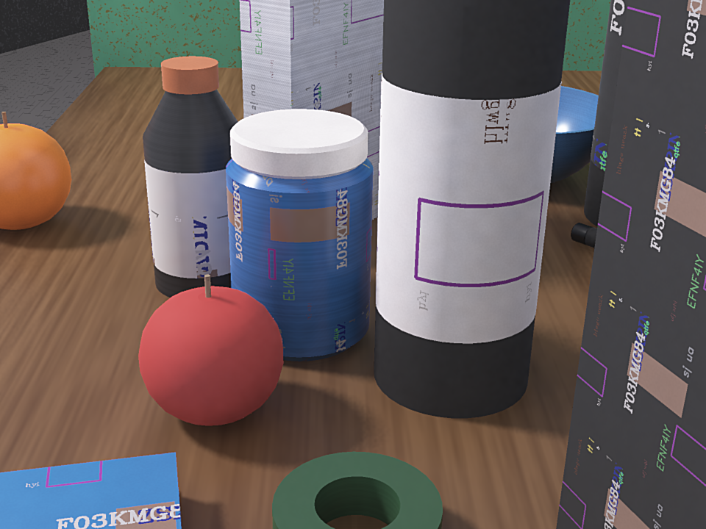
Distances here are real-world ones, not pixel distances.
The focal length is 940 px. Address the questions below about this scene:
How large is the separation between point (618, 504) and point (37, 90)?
11.624 ft

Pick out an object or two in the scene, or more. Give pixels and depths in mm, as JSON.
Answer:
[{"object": "bottle", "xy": [189, 177], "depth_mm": 500}]

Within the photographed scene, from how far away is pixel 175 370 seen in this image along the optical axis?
39.4 cm

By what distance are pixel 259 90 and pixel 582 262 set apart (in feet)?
0.737

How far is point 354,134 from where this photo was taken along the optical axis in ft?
1.462

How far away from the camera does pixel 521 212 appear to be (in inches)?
15.56

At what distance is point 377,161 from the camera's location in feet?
2.059

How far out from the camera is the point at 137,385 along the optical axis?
45.4 centimetres

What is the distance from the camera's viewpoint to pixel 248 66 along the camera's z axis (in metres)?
0.546

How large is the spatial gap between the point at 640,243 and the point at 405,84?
129mm

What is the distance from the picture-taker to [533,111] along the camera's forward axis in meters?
0.377

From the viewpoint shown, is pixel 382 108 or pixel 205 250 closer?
pixel 382 108

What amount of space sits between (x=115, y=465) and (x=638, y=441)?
0.197m

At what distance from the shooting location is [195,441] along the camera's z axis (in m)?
0.414

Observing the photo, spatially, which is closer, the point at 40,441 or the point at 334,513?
the point at 334,513

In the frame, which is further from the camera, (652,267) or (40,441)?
(40,441)

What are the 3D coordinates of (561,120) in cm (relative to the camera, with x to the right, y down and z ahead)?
(16.8, -11.6, 75.9)

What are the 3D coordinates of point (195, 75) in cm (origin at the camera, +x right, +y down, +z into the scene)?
(-8.2, -9.9, 49.0)
